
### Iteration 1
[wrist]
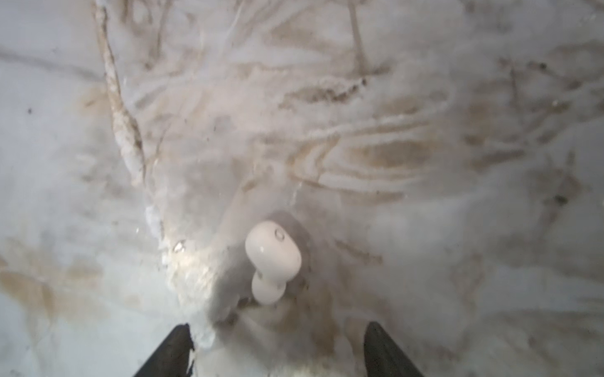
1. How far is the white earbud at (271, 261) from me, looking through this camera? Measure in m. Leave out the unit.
0.097

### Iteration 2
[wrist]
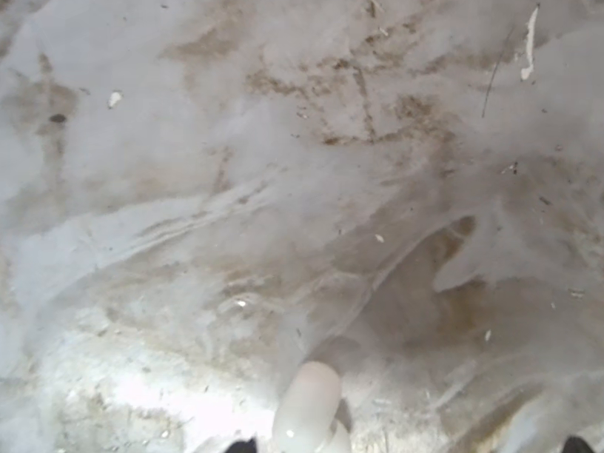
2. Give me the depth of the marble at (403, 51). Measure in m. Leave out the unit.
0.129
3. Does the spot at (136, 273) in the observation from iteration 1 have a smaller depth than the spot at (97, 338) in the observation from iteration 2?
Yep.
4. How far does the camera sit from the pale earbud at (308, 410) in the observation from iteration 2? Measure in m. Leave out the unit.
0.141
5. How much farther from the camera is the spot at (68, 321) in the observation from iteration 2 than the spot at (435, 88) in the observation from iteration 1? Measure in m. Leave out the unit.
0.044
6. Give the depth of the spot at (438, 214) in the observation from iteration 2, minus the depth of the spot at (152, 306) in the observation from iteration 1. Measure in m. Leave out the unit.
0.023
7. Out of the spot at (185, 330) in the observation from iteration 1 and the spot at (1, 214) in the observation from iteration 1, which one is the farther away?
spot at (1, 214) in the observation from iteration 1
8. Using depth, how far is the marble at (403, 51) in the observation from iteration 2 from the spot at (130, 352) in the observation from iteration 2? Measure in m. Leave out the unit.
0.104
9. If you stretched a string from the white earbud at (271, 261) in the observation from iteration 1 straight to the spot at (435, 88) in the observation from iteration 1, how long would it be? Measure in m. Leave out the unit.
0.083
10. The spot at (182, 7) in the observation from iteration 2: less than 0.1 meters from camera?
Nope.
